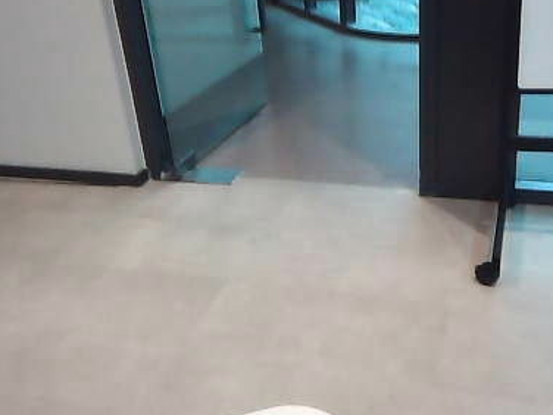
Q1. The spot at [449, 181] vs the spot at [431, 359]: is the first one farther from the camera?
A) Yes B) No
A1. A

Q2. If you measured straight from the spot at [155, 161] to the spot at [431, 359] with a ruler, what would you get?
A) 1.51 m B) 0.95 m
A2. A

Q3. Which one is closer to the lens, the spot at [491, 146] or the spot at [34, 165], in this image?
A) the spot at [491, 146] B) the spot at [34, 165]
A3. A

